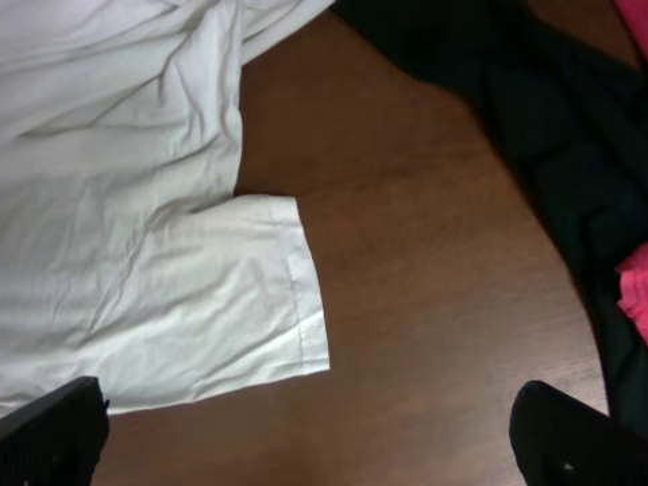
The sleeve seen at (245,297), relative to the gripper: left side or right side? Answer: left
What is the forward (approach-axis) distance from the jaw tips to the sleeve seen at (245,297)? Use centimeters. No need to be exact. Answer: 24
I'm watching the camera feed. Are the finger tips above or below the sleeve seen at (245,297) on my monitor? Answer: below
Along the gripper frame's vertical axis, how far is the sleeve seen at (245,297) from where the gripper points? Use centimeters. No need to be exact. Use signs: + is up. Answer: -12
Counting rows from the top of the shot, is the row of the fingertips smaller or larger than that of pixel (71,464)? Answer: smaller
